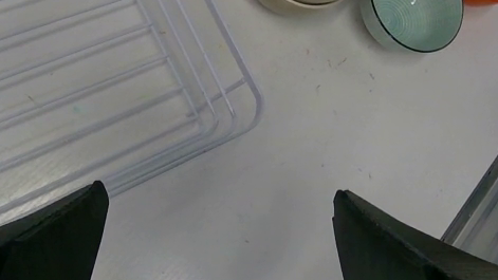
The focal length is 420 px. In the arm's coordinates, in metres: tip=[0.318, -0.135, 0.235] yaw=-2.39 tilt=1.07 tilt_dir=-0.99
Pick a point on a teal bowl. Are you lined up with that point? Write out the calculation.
Teal bowl: pixel (411, 0)
Where the gripper would land if lowered straight down: (154, 207)
Gap right in the picture: about 0.260 m
Gap up in the picture: about 0.222 m
Picture right, in the arm's axes = (cos(yaw), sin(yaw)) = (cos(-2.39), sin(-2.39)) = (-0.731, -0.683)
Picture up, in the arm's axes = (-sin(yaw), cos(yaw)) = (0.683, -0.731)
Move = gap right * picture right + gap up * picture up = 0.260 * (-0.731, -0.683) + 0.222 * (0.683, -0.731) = (-0.038, -0.340) m
New position = tip + move = (0.318, -0.135) + (-0.038, -0.340) = (0.280, -0.475) m
Length of the move = sqrt((-0.038)^2 + (-0.340)^2) = 0.342 m
Lined up (within 0.02 m)? 0.342 >= 0.02, so no
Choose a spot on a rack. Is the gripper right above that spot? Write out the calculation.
Rack: pixel (69, 55)
Where the gripper would land if lowered straight down: (154, 207)
Gap right in the picture: about -0.079 m
Gap up in the picture: about 0.128 m
Picture right, in the arm's axes = (cos(yaw), sin(yaw)) = (cos(-2.39), sin(-2.39)) = (-0.731, -0.683)
Picture up, in the arm's axes = (-sin(yaw), cos(yaw)) = (0.683, -0.731)
Move = gap right * picture right + gap up * picture up = -0.079 * (-0.731, -0.683) + 0.128 * (0.683, -0.731) = (0.145, -0.040) m
New position = tip + move = (0.318, -0.135) + (0.145, -0.040) = (0.463, -0.175) m
Length of the move = sqrt(0.145^2 + (-0.040)^2) = 0.150 m
Lined up (within 0.02 m)? 0.150 >= 0.02, so no
